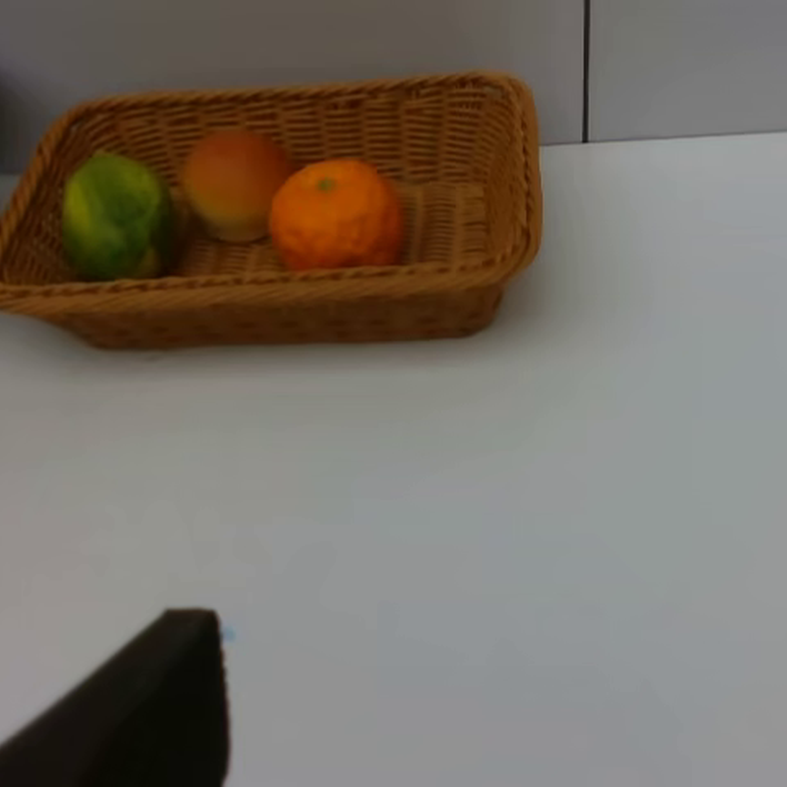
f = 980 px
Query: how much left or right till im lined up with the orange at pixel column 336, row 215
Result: 8.0 centimeters left, roughly.
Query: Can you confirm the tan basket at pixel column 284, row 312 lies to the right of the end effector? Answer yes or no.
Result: No.
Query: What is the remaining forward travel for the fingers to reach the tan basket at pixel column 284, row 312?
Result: 40.3 centimeters along the approach axis.
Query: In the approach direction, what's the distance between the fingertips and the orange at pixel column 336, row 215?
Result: 43.4 centimeters from the fingertips.
